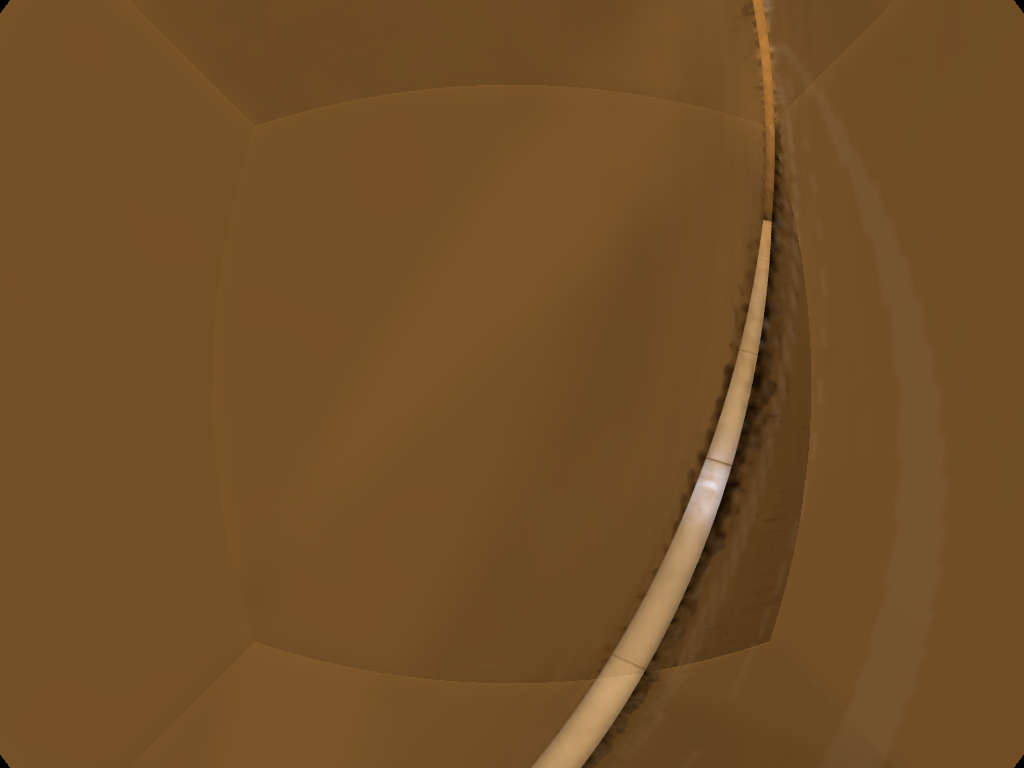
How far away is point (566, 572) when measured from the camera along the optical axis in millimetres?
133

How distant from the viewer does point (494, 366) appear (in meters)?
0.063

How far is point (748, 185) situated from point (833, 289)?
514mm

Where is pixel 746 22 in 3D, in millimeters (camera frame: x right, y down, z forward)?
(570, -878, 493)

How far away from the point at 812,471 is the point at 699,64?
210 millimetres

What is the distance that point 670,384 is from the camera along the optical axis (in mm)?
194

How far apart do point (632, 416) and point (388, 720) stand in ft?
0.427

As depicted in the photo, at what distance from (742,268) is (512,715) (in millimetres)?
718

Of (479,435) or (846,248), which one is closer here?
(479,435)

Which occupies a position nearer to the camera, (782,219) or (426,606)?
(426,606)

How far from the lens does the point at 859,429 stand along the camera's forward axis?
0.079 m

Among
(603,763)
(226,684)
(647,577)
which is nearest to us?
(226,684)

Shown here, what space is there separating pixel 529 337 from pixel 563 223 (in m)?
0.023

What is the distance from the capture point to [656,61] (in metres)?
0.089

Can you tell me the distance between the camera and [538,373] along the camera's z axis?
75 mm

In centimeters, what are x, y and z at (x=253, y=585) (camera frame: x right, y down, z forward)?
(-3.1, 2.4, 3.4)

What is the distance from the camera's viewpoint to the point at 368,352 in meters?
0.042

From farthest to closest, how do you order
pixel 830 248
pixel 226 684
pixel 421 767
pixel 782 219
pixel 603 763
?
1. pixel 782 219
2. pixel 603 763
3. pixel 830 248
4. pixel 421 767
5. pixel 226 684

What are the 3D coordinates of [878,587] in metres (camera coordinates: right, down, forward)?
(0.069, 0.038, 0.040)

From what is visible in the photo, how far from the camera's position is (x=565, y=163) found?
0.064m

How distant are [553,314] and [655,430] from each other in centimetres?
14.1

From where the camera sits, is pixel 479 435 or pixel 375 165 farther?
pixel 479 435

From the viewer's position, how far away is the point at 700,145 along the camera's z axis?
154 mm
